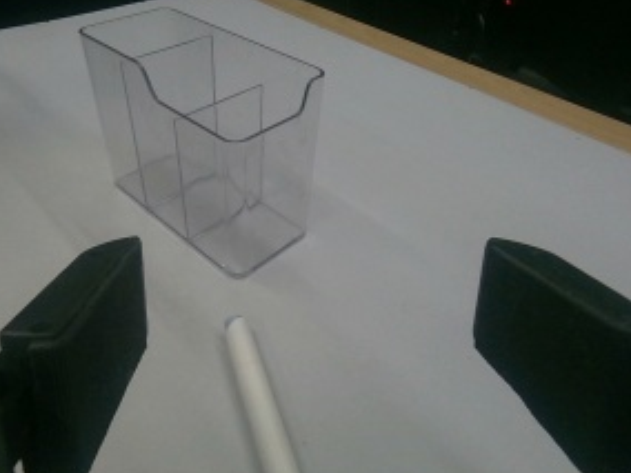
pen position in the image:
265,411
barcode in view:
No.
